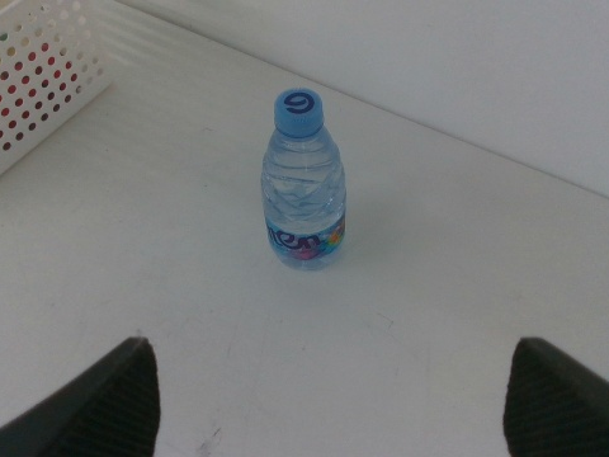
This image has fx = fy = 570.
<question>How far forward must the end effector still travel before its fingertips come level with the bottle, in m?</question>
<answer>0.278 metres</answer>
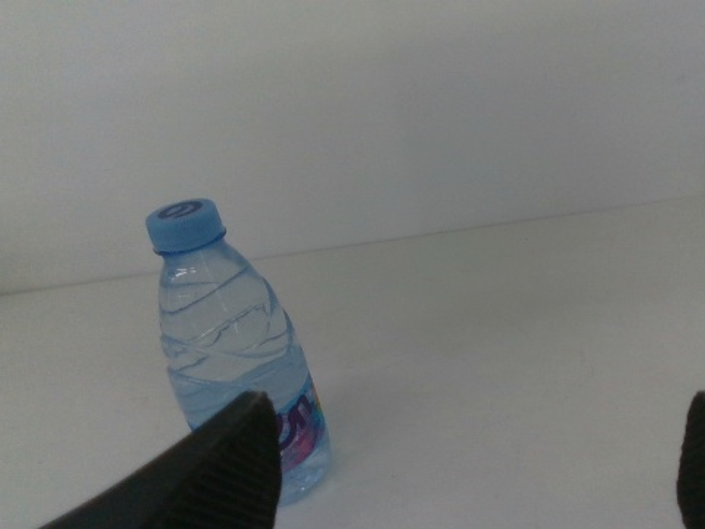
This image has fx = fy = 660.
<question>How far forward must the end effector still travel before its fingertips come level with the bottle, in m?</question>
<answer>0.180 metres</answer>
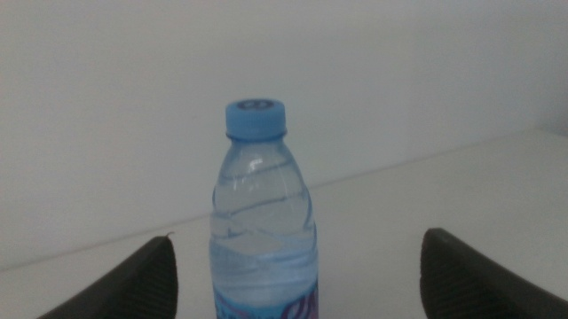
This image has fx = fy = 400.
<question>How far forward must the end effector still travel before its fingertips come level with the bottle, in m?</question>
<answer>0.072 metres</answer>
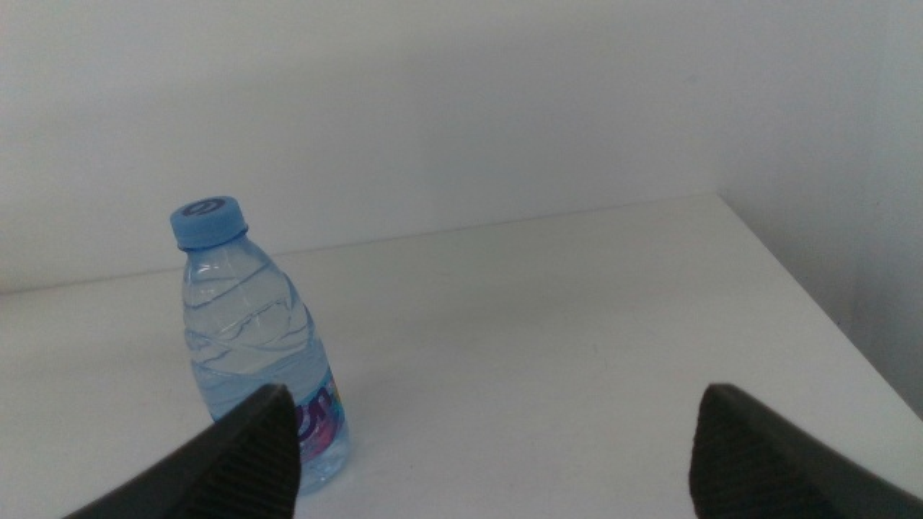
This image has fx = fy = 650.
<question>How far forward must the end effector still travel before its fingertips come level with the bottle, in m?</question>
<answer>0.181 metres</answer>
